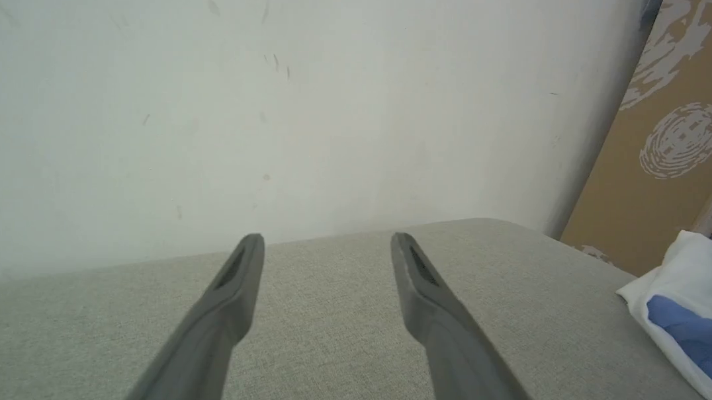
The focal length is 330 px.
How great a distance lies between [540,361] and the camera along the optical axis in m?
0.228

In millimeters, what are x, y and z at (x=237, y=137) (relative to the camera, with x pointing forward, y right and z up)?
(428, -160, 85)

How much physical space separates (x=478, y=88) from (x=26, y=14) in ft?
2.098

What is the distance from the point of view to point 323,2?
0.406m

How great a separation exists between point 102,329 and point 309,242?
0.191m

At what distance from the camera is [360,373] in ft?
0.669

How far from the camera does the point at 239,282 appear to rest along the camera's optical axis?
0.072 m

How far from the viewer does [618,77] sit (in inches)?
33.34

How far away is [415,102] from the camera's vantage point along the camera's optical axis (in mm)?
552

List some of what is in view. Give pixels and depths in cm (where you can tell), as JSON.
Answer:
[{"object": "garment", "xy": [698, 323]}, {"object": "white wall", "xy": [248, 98], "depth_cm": 41.2}]

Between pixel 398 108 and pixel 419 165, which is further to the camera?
pixel 419 165

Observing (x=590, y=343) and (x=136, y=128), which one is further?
(x=136, y=128)

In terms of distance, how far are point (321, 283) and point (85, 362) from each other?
6.70 inches

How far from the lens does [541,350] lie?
0.237m

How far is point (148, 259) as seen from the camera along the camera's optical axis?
43.5 cm

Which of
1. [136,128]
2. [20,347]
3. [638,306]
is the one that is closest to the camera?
[20,347]

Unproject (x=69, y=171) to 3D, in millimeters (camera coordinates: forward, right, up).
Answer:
(347, -330, 33)

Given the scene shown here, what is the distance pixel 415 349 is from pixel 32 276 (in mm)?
469
